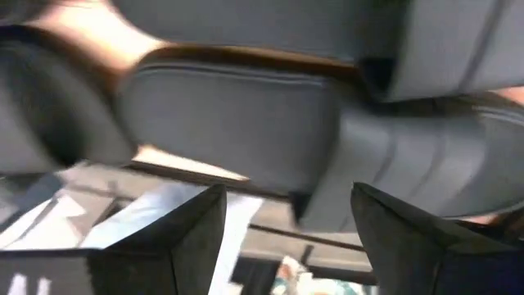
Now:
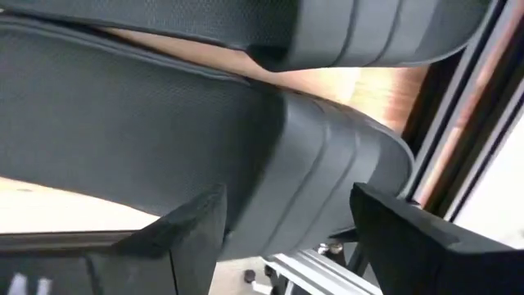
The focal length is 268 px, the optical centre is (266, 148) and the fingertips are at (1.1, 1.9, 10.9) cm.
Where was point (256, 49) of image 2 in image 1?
[363, 64]
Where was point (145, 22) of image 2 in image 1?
[265, 42]
